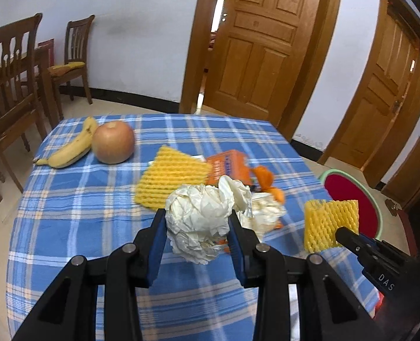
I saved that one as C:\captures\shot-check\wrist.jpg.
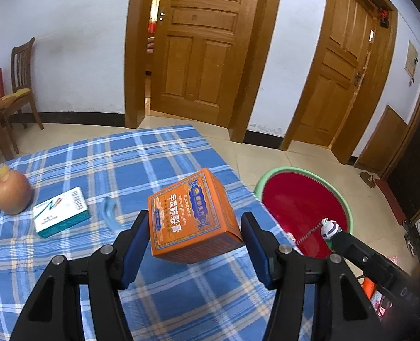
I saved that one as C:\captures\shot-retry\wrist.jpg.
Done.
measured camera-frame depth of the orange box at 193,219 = 96 millimeters
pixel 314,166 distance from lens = 1470 millimeters
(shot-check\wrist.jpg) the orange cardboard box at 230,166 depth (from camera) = 225 millimeters
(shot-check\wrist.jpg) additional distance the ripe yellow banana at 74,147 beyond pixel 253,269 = 160 millimeters
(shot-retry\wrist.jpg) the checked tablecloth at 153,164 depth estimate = 311 millimeters
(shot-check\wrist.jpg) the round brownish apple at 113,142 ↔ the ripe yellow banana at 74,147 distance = 78 millimeters
